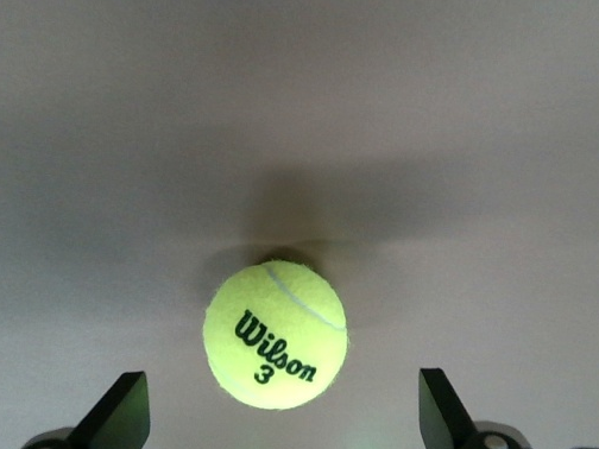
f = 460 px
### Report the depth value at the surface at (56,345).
Looks like 292 millimeters.

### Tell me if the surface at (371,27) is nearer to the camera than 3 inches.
No

